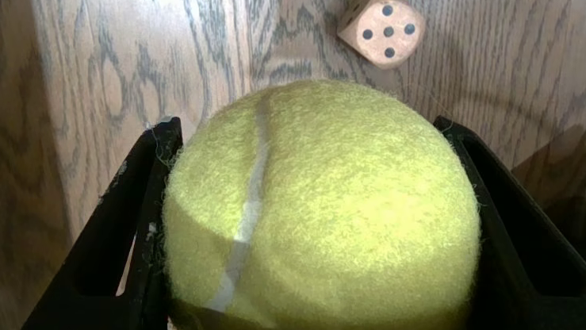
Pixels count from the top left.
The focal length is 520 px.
Edge to edge, how wide is the pale tan die at column 380, row 28? In millimeters, please. Answer in JSON.
Answer: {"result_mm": 56}
